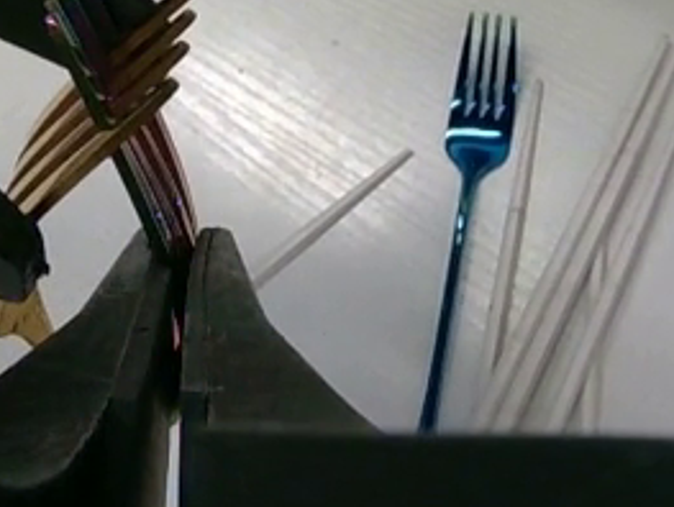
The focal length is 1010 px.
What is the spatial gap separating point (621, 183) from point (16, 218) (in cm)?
28.9

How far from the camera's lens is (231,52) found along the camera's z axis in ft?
1.345

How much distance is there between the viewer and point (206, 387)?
0.289ft

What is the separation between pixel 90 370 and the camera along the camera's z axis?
0.296ft

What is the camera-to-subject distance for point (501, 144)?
0.379 meters

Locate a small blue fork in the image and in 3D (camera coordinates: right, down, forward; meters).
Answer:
(472, 157), at (0.050, -0.036, 0.381)

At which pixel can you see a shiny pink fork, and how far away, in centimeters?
(167,188), 13.4 centimeters

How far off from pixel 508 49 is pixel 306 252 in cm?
10.8

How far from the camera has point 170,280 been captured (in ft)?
0.396

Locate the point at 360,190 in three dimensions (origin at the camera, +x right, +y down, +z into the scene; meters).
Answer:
(0.008, -0.024, 0.390)

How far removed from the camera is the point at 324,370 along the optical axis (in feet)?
1.261

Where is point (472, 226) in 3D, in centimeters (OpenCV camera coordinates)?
(4.9, -1.1, 38.0)

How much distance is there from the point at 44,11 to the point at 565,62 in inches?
11.03

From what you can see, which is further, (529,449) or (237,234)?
(237,234)

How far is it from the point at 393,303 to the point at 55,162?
262 millimetres

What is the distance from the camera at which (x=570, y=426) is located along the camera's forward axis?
365 mm

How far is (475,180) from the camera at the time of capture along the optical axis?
15.00 inches

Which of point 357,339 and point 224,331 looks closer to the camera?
point 224,331
